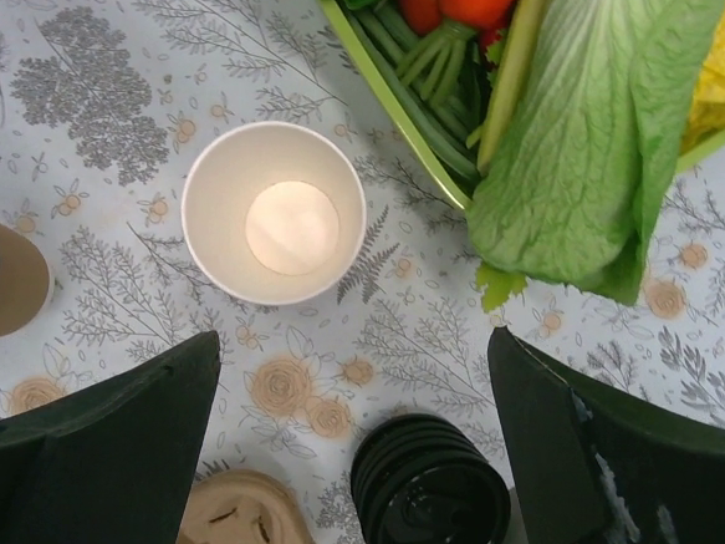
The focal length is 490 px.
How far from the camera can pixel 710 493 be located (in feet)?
0.18

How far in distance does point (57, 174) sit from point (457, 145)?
27.8 cm

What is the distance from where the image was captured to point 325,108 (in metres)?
0.35

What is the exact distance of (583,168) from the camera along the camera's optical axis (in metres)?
0.22

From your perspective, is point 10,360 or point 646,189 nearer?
point 646,189

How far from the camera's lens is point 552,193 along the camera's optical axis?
0.22m

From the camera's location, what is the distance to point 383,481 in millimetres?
279

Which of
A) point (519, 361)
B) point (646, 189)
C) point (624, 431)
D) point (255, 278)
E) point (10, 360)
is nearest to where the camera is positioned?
point (624, 431)

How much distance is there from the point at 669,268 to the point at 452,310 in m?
0.17

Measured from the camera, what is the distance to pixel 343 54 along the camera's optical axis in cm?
35.1

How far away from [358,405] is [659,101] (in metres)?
0.26

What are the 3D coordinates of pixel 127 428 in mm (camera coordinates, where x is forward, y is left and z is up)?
(90, 44, -29)

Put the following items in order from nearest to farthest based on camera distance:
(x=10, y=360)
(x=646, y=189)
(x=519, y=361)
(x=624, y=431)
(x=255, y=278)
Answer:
(x=624, y=431) → (x=519, y=361) → (x=646, y=189) → (x=255, y=278) → (x=10, y=360)

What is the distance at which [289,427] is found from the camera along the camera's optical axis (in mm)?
348

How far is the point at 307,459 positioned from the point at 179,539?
9.6 centimetres

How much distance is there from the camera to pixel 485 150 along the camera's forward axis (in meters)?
0.28

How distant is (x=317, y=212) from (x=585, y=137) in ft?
0.54

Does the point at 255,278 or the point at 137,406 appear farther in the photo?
the point at 255,278

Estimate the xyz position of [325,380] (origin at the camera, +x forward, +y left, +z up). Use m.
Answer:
(0.350, 0.027, -0.078)

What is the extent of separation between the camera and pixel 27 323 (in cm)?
30.5

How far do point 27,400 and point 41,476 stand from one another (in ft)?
1.12

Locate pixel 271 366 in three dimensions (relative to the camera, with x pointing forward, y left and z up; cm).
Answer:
(34.8, 6.5, -6.8)

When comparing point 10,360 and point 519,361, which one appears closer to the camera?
point 519,361
